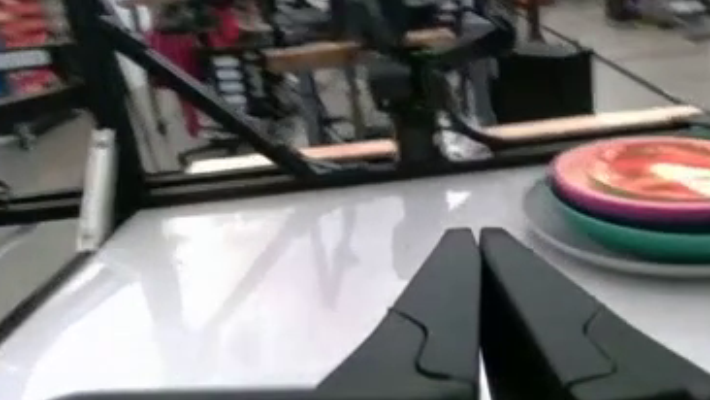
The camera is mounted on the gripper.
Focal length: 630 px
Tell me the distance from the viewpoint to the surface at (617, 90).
150.9 inches
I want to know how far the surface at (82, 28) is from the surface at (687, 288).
26.3 inches
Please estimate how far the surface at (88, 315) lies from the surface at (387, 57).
15.7 inches
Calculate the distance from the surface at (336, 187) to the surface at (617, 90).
140.4 inches
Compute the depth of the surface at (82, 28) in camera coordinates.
28.5 inches
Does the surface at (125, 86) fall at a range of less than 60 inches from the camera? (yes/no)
yes
